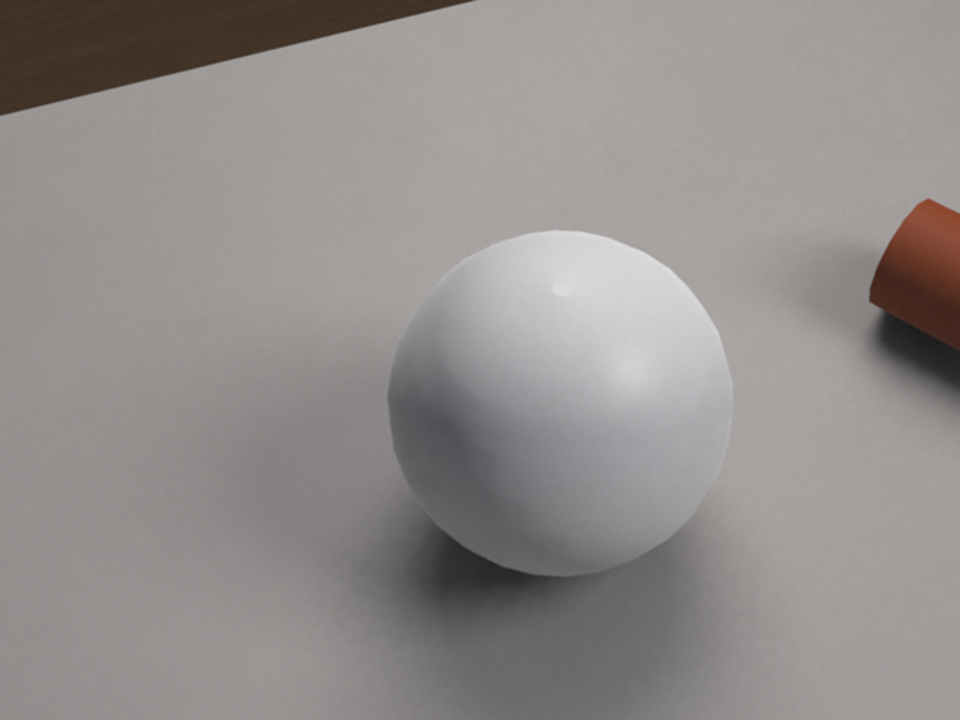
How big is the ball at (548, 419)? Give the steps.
True size ≈ 6.0 cm
Edge pixels: (468, 548), (650, 257)
Size in pixels = sqrt((650 - 468)^2 + (548 - 257)^2) = 343 px
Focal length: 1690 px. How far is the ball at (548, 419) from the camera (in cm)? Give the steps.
Depth = focal length * true size / size in pixels = 1690 * 6.0 / 343 = 29.6 cm
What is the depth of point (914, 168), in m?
0.39
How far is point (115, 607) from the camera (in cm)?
31.8
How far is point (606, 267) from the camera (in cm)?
28.7
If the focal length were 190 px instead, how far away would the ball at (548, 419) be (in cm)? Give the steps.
Depth = focal length * true size / size in pixels = 190 * 6.0 / 343 = 3.3 cm
